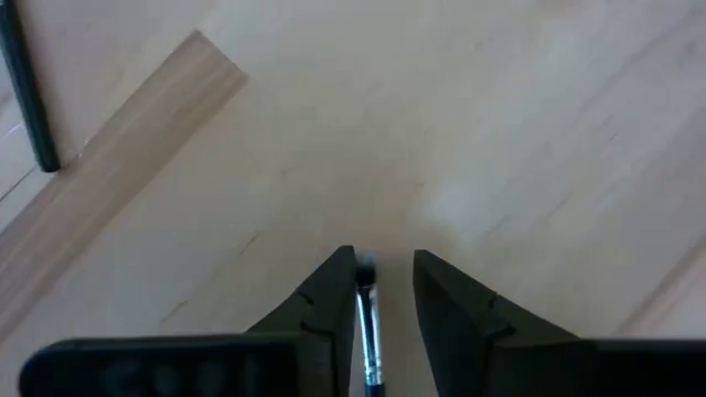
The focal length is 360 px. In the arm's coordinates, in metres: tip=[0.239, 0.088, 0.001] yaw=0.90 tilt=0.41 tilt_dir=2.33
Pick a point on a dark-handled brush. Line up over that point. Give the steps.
Dark-handled brush: pixel (366, 288)
Spot straight below the gripper: (386, 261)
Offset right in the image ~ -0.006 m
Offset up in the image ~ -0.009 m
Image right, in the arm's axes = (cos(yaw), sin(yaw)) = (cos(0.90), sin(0.90)) = (0.622, 0.783)
Image up, in the arm's axes = (-sin(yaw), cos(yaw)) = (-0.783, 0.622)
Move = offset right * image right + offset up * image up = -0.006 * (0.622, 0.783) + (-0.009) * (-0.783, 0.622) = (0.003, -0.010) m
New position = tip + move = (0.239, 0.088) + (0.003, -0.010) = (0.242, 0.078) m
Distance to move = sqrt(0.003**2 + (-0.010)**2) = 0.010 m
Lined up before the move (within 0.02 m)? 0.010 < 0.02, so yes
